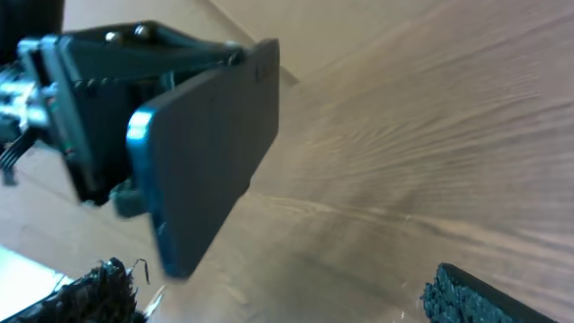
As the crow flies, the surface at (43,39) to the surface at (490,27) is 0.410 metres.
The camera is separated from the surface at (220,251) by 0.667 metres.
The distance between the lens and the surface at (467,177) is 0.267 metres.
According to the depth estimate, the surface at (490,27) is 0.353 metres from the camera.
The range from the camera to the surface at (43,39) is 0.141 metres.
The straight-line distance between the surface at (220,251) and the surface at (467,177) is 0.526 metres.
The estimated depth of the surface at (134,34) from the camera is 0.174 metres.
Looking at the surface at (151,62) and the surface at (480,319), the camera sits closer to the surface at (480,319).
